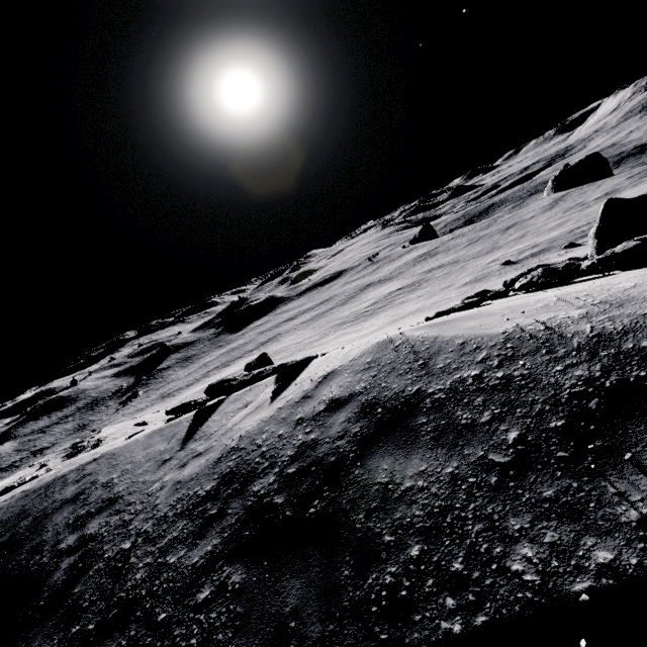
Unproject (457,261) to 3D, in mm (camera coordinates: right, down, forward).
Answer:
(24029, -11153, 58031)

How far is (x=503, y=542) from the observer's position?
234cm

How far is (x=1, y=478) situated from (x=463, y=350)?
96003 mm

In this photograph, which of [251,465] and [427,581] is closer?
[427,581]

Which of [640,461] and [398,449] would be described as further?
[398,449]

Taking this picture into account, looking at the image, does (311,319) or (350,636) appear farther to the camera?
(311,319)

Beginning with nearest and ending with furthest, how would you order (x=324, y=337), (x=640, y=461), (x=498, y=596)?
(x=498, y=596) → (x=640, y=461) → (x=324, y=337)

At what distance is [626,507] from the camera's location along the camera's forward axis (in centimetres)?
213

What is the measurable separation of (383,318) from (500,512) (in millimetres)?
38723

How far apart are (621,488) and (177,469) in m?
7.25

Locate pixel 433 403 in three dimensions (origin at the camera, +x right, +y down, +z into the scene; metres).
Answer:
(1.32, 0.97, 3.89)

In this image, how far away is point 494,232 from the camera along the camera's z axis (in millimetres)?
69062

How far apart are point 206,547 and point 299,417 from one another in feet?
6.92

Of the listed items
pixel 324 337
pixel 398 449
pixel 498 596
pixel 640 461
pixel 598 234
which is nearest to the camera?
pixel 498 596

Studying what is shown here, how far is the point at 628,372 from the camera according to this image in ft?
9.44

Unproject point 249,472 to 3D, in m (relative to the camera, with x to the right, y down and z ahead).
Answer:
(-1.11, 2.24, 4.85)

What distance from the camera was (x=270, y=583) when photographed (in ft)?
10.2

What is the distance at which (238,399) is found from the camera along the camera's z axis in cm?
912

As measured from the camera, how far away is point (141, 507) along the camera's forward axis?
6.02 m

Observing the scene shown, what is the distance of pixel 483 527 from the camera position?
2.49m

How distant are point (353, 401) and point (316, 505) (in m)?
1.61

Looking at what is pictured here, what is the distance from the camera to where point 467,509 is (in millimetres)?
2672

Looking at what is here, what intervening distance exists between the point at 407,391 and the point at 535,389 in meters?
1.49
